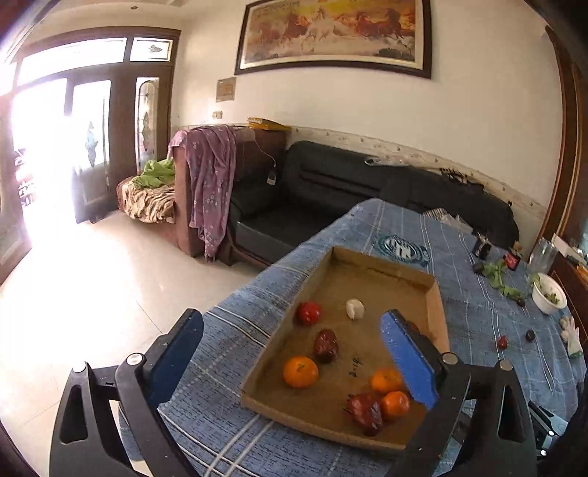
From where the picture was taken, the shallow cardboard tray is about 14.4 inches away.
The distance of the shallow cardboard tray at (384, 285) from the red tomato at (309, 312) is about 6.7 inches.
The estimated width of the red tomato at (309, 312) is 1.2 inches.
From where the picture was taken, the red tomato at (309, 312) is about 10.7 inches away.
